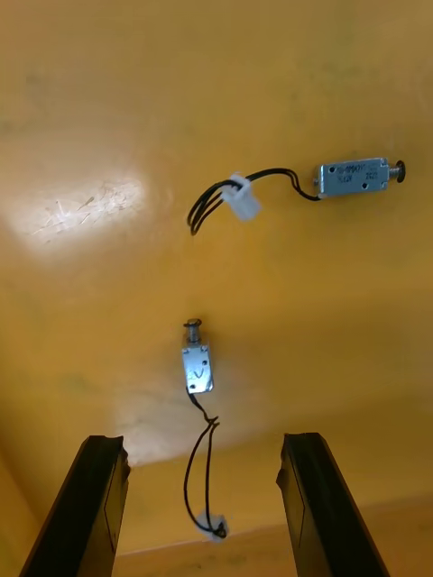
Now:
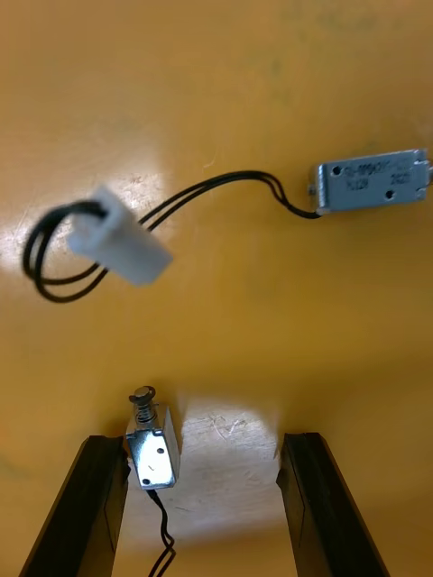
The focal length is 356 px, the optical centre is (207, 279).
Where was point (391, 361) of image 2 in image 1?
[365, 302]
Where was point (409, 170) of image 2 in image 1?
[377, 170]
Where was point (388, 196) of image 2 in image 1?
[364, 186]
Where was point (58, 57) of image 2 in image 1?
[147, 86]
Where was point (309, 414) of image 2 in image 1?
[308, 341]
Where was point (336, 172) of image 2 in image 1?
[332, 170]
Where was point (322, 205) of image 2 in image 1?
[322, 191]
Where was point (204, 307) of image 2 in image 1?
[237, 262]
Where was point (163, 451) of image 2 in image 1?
[206, 363]
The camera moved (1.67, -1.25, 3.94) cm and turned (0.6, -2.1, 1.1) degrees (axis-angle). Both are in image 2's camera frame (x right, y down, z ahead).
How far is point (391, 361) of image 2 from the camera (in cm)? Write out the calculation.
Same point in image 1: (365, 302)
Lens distortion: small
With the camera's turn undone = (365, 302) rotated by (-0.6, 2.1, -1.1) degrees = (381, 303)
Disparity in y = 303 - 361 = -58 px
Pixels from centre = 303 - 279 = 24 px
Depth = (focal length × move down - pixels from centre × move ahead) / disparity = (356 × (-1.25) - 24 × 3.94) / (-58) = (-445 - 94.56) / (-58) = -539.56 / (-58) = 9.3 cm
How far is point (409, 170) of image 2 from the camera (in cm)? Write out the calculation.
Same point in image 1: (377, 170)
Lens distortion: small
With the camera's turn undone = (377, 170) rotated by (-0.6, 2.1, -1.1) degrees = (391, 169)
Disparity in x = 391 - 409 = -18 px
Pixels from centre = 391 - 207 = 184 px
Depth = (focal length × move right - pixels from centre × move ahead) / disparity = (356 × 1.67 - 184 × 3.94) / (-18) = (594.52 - 724.96) / (-18) = -130.44 / (-18) = 7.2 cm
